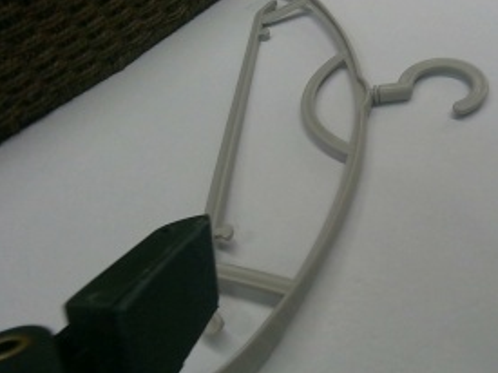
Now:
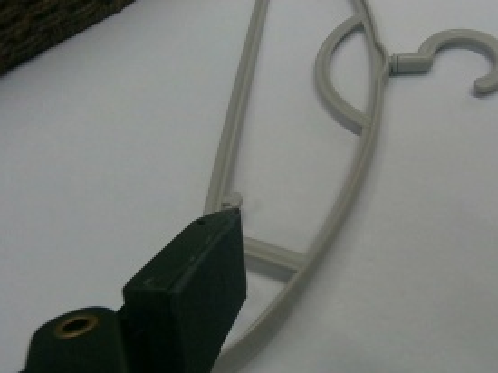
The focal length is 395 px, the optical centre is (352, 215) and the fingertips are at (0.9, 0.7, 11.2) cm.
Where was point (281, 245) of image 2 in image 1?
[272, 272]
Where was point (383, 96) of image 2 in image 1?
[366, 125]
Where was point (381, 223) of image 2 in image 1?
[368, 245]
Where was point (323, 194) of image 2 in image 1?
[311, 221]
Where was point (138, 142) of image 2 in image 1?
[136, 185]
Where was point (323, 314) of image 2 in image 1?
[314, 337]
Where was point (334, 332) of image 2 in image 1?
[327, 355]
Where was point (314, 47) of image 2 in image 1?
[300, 87]
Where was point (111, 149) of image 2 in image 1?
[110, 194]
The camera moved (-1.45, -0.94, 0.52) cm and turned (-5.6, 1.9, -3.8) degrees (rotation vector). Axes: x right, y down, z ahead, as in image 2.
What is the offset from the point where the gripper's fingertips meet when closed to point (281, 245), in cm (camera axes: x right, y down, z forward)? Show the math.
In image 1: (272, 272)
Lens distortion: small
With the camera's turn undone = (272, 272) rotated by (5.6, -1.9, 3.8) degrees = (257, 227)
Shift in x = 257 - 281 = -24 px
Pixels from centre = 257 - 352 = -95 px
Depth = (focal length · move right - pixels from centre · move ahead) / shift = (395 · (-1.45) - (-95) · 0.52) / (-24) = (-572.75 - (-49.4)) / (-24) = -523.35 / (-24) = 21.8 cm
Right of the camera = (x - centre x) · depth / focal length = (281 - 352) · 21.8 / 395 = -3.9 cm
Down from the camera = (y - centre y) · depth / focal length = (245 - 215) · 21.8 / 395 = 1.7 cm
Offset = (right, down, depth) - fingertips = (-3.9, 1.7, 21.8) - (0.9, 0.7, 11.2) = (-4.8, 1.0, 10.6) cm
Would the fingertips close on that exact spot? no
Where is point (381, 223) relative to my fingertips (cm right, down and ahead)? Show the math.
In image 1: (368, 245)
Lens distortion: small
With the camera's turn undone = (368, 245) rotated by (5.6, -1.9, 3.8) degrees = (354, 207)
Shift in x = 354 - 381 = -27 px
Pixels from centre = 354 - 352 = 2 px
Depth = (focal length · move right - pixels from centre · move ahead) / shift = (395 · (-1.45) - 2 · 0.52) / (-27) = (-572.75 - 1.04) / (-27) = -573.79 / (-27) = 21.3 cm
Right of the camera = (x - centre x) · depth / focal length = (381 - 352) · 21.3 / 395 = 1.6 cm
Down from the camera = (y - centre y) · depth / focal length = (223 - 215) · 21.3 / 395 = 0.4 cm
Offset = (right, down, depth) - fingertips = (1.6, 0.4, 21.3) - (0.9, 0.7, 11.2) = (0.7, -0.3, 10.1) cm
Would the fingertips close on that exact spot? no
